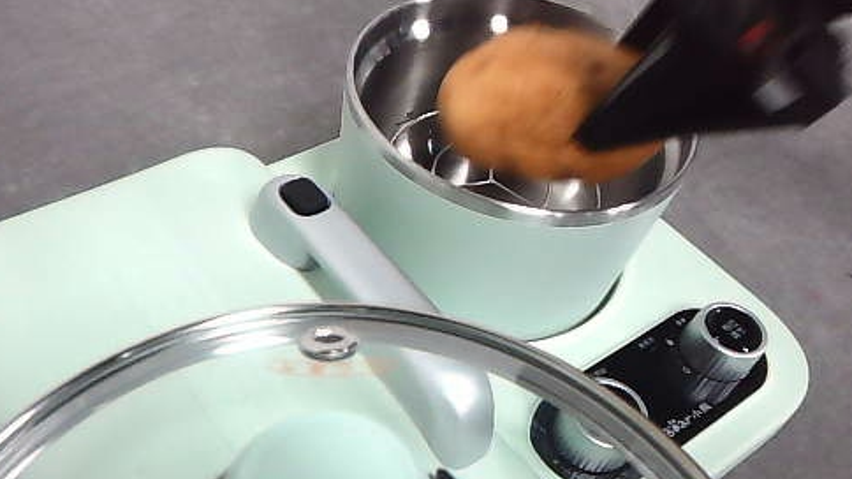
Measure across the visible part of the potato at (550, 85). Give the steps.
Actual size: about 6.9 cm
Edges: (547, 181), (552, 27)
Size in the image = sqrt((552 - 547)^2 + (181 - 27)^2) = 154 px
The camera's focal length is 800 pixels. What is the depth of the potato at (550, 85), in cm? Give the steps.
Depth = focal length * actual size / size in the image = 800 * 6.9 / 154 = 35.8 cm
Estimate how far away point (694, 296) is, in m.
0.41
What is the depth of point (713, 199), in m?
0.54
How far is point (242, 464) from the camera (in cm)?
11.1
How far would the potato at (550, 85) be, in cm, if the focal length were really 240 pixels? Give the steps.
Depth = focal length * actual size / size in the image = 240 * 6.9 / 154 = 10.8 cm
